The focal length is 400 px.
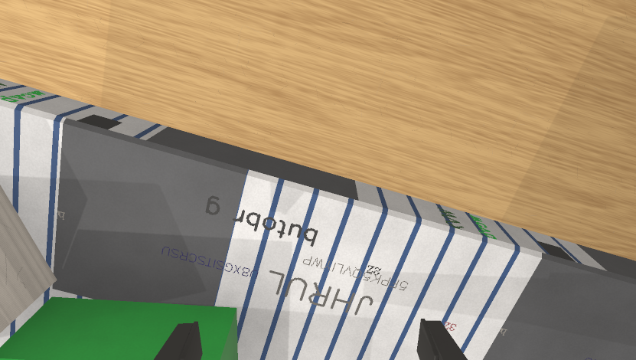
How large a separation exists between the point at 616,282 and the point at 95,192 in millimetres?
249

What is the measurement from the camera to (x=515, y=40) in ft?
2.36

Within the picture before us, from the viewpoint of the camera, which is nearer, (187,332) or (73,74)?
(187,332)

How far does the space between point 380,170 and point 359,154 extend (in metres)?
0.06

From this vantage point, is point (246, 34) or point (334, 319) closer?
point (334, 319)

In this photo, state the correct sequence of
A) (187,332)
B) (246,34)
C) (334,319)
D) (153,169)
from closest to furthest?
(187,332) → (153,169) → (334,319) → (246,34)

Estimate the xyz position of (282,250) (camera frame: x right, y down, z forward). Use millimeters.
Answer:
(-17, 34, 188)

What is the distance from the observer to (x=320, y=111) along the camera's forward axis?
2.535ft

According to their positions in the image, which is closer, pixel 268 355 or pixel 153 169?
pixel 153 169

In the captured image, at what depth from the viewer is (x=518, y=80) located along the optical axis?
2.443 ft

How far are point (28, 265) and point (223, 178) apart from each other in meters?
0.10

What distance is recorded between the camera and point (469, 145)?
2.598 ft

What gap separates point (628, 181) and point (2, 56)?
125.7cm

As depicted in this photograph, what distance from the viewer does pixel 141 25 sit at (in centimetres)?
72.2

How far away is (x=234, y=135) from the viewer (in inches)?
31.22

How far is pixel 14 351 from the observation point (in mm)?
166

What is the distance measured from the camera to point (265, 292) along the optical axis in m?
0.20

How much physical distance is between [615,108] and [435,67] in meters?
0.36

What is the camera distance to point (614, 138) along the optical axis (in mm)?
781

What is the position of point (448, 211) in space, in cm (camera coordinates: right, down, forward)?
(6.7, 1.6, 20.4)

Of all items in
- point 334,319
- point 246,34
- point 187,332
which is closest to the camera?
point 187,332

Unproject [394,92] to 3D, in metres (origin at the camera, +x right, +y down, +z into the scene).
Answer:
(0.146, -0.167, 0.757)

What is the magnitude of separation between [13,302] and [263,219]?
0.370 feet
